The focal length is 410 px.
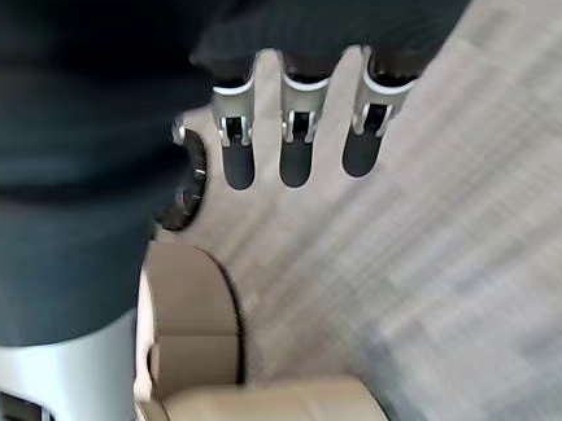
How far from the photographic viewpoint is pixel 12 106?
4.2 cm

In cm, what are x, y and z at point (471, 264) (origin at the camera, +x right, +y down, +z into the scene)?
(27.5, 8.3, 64.5)

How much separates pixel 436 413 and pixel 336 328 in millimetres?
211

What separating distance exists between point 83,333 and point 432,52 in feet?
0.32

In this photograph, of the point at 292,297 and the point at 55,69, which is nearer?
the point at 55,69

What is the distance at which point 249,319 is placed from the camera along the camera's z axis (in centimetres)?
91.5

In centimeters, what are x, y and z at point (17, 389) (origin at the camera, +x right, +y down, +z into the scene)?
(-4.4, 3.0, 6.1)

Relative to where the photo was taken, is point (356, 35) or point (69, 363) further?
point (356, 35)

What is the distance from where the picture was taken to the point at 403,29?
9.1 centimetres

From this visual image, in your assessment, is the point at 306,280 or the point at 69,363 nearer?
the point at 69,363

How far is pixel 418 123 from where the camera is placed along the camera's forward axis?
0.75m

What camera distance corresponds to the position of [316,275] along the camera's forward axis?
0.82m

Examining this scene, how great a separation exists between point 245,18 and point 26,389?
0.239 ft

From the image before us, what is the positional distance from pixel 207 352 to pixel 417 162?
593 mm

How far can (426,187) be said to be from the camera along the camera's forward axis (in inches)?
28.28

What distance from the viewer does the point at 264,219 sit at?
939 millimetres

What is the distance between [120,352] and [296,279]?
794 millimetres

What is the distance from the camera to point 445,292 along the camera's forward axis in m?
0.66

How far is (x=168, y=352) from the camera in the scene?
0.85 meters

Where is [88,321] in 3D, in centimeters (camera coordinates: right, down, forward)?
(-3.0, 1.7, 5.9)

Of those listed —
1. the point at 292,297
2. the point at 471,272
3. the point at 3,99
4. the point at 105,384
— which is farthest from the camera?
the point at 292,297

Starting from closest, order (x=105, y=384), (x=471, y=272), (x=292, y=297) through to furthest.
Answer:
1. (x=105, y=384)
2. (x=471, y=272)
3. (x=292, y=297)
